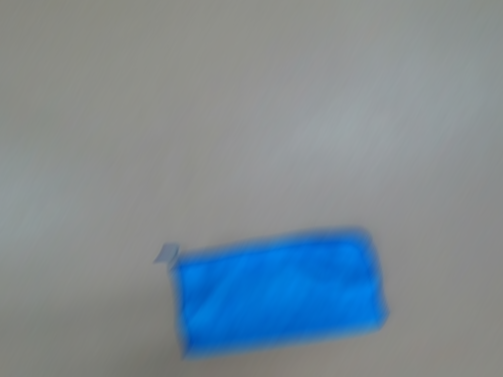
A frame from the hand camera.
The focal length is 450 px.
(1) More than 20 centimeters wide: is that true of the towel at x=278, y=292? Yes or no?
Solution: no
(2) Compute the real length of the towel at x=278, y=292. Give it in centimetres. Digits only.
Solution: 30
